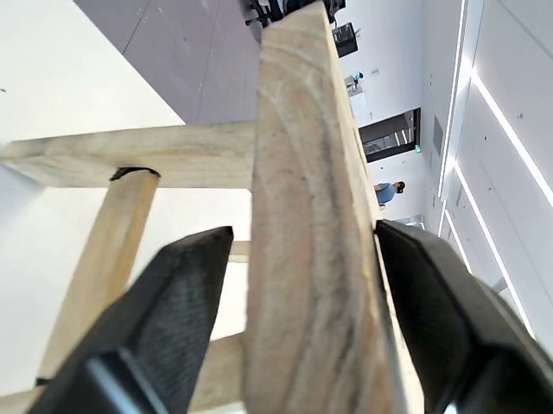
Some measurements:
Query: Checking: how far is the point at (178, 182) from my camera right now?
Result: Approximately 16.8 cm.
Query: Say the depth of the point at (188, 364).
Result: About 6.7 cm from the camera.
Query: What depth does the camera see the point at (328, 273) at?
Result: 7.1 cm.
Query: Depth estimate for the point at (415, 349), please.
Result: About 6.9 cm from the camera.
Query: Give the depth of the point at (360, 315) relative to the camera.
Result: The camera is 6.4 cm from the point at (360, 315).
